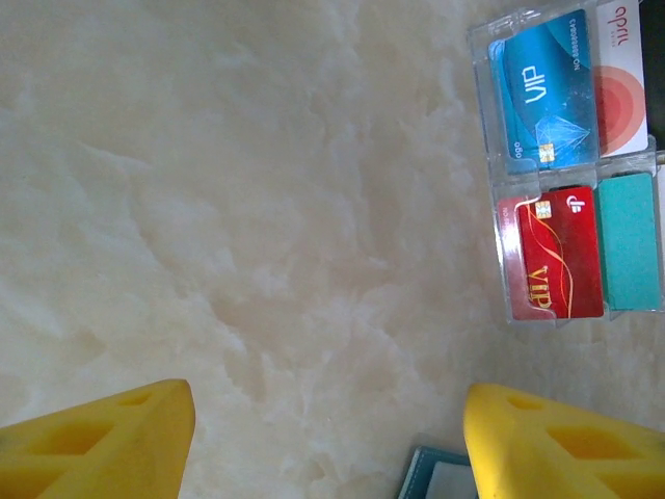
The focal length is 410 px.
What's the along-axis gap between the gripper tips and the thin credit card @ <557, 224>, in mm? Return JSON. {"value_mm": 171}
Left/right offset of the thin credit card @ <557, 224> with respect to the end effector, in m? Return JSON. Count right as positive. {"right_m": 0.145}
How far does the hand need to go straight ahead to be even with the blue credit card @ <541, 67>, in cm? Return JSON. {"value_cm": 20.0}
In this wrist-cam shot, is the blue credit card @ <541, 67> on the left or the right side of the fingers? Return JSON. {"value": "right"}
